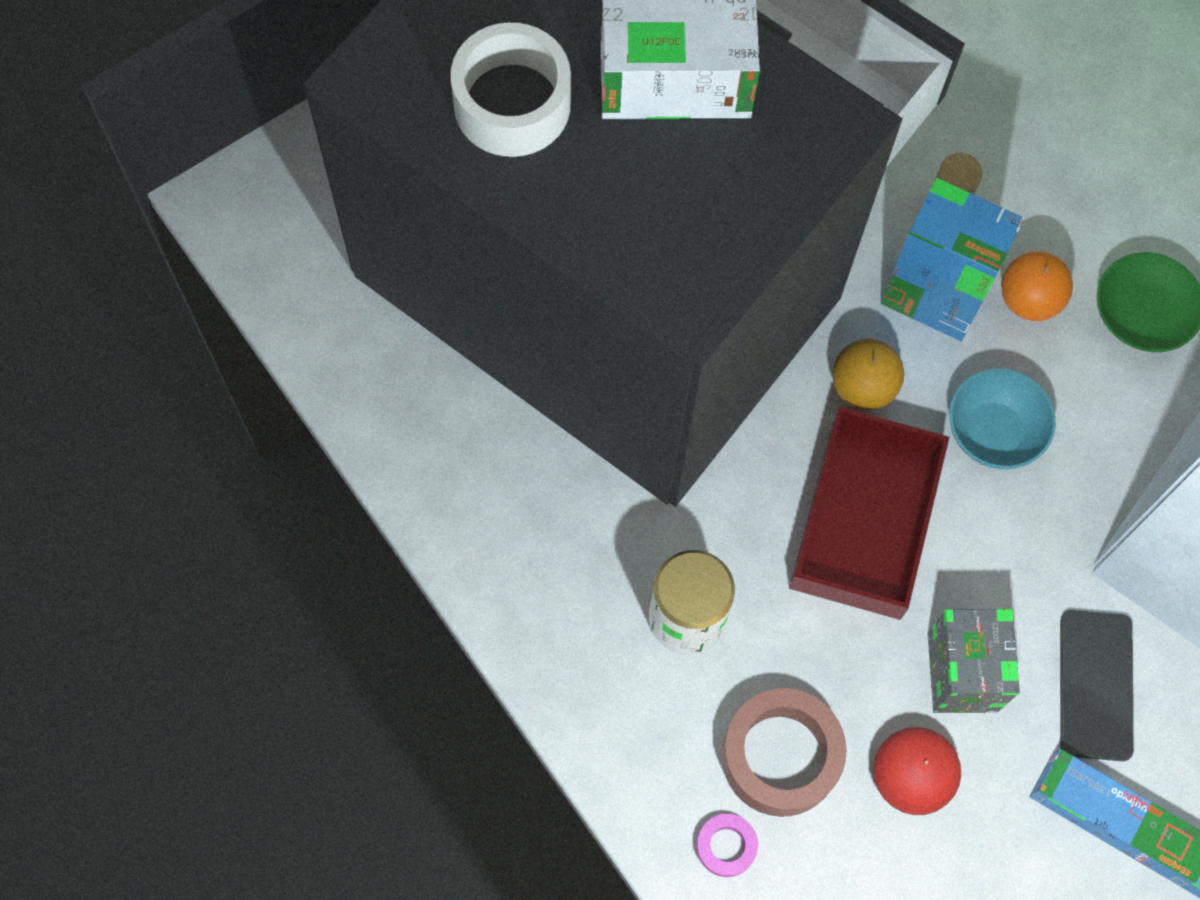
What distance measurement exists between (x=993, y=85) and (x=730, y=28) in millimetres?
590

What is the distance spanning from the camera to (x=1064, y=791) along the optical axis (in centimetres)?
171.9

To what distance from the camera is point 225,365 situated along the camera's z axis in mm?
2395

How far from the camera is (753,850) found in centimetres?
171.7

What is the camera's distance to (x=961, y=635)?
5.609 ft

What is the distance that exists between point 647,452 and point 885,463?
262mm

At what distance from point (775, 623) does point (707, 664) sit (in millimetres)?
77

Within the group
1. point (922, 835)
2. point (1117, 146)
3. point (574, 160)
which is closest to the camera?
point (574, 160)

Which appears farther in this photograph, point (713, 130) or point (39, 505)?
point (39, 505)

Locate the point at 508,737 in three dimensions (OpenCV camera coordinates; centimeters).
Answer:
(-12.6, 39.5, 258.8)

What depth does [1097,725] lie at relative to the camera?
5.810ft

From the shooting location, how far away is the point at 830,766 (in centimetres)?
171.4

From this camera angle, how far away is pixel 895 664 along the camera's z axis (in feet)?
5.89

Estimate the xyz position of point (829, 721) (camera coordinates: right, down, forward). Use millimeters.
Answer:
(211, 249, 1727)

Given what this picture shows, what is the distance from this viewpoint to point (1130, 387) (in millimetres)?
1892

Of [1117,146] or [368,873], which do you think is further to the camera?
[368,873]

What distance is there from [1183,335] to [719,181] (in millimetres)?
610
